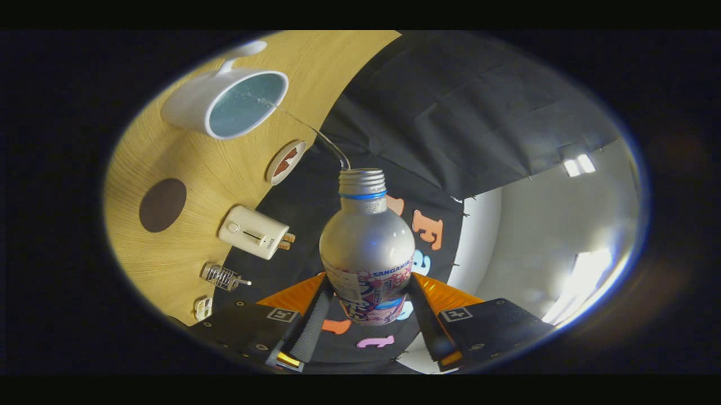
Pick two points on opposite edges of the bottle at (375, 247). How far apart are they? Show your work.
True size ≈ 5.9 cm
Edge pixels: (320, 239), (412, 253)
Size in the image = √((412 - 320)² + (253 - 239)²) = 93 px
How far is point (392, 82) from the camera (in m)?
0.566
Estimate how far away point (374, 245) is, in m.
0.100
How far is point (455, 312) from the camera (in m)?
0.074
